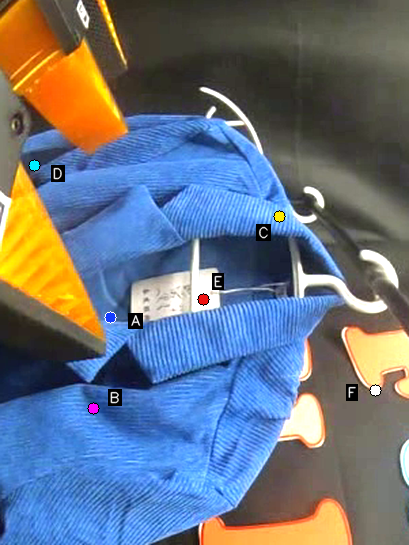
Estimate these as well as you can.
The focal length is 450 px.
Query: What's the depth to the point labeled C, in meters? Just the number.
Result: 0.395
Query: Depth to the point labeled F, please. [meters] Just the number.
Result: 0.901
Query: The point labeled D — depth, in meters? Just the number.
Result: 0.519
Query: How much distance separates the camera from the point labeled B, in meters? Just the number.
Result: 0.329
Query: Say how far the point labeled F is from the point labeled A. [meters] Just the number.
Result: 0.755
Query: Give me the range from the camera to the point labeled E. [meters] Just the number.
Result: 0.416
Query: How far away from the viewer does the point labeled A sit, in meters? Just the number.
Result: 0.434
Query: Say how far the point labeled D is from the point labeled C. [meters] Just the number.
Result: 0.361
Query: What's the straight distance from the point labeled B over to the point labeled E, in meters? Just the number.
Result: 0.154
